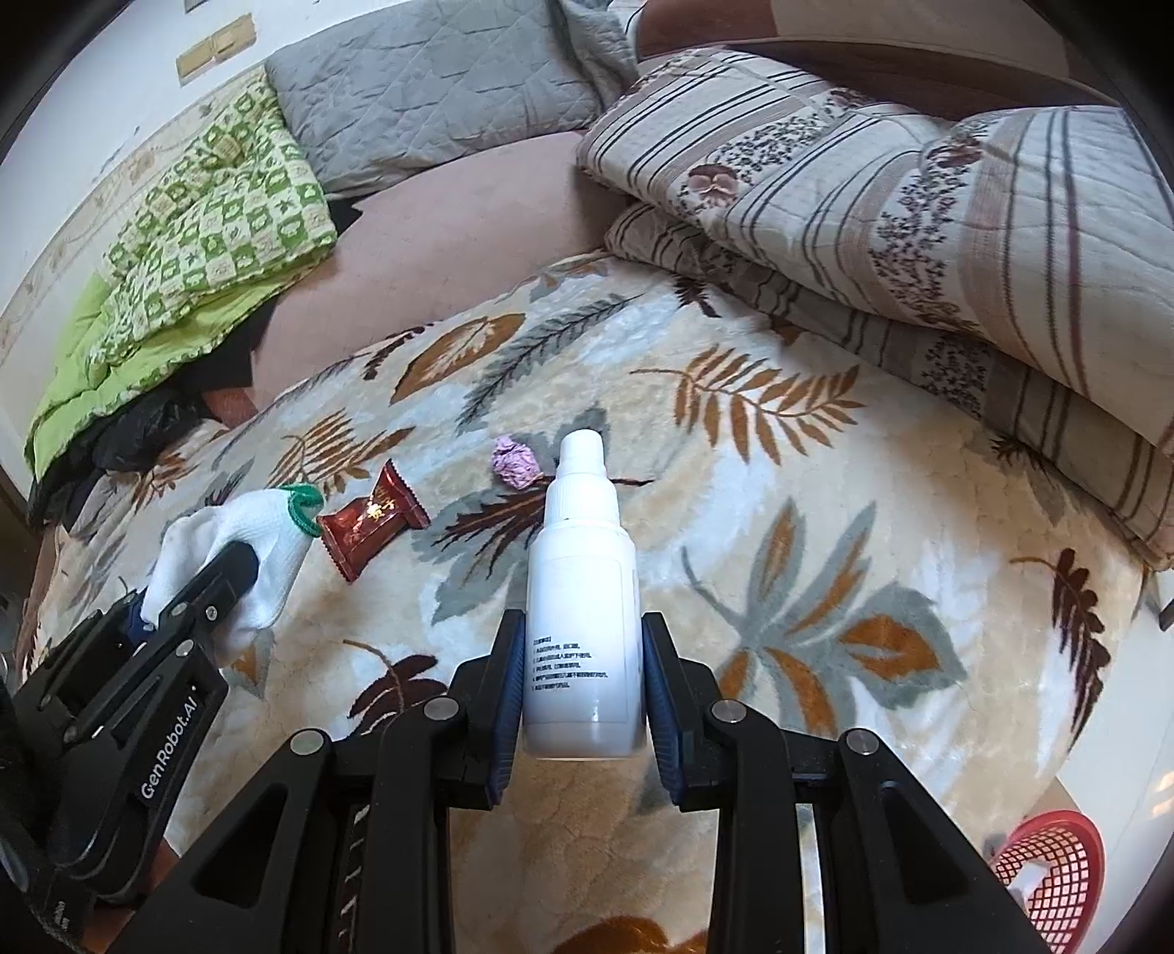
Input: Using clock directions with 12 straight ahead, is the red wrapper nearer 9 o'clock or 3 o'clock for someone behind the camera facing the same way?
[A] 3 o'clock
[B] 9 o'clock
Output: B
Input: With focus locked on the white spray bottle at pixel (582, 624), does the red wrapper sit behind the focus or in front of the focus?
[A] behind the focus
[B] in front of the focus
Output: A
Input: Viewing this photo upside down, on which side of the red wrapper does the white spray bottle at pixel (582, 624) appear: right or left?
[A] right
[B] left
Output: B
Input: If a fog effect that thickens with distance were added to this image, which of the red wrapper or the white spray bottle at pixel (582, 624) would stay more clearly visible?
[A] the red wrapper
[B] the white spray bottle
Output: B
